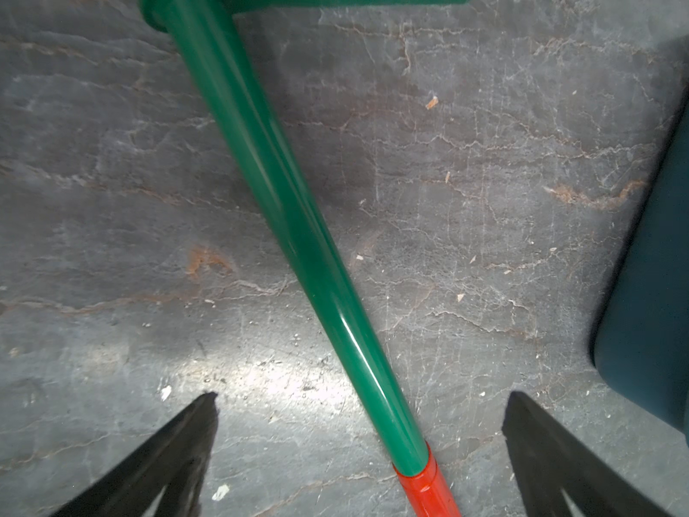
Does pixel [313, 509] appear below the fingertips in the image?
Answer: Yes.
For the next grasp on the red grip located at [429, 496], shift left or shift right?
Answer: Right.
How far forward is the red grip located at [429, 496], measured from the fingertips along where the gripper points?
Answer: About 27mm.
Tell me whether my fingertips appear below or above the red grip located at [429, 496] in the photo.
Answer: Above.
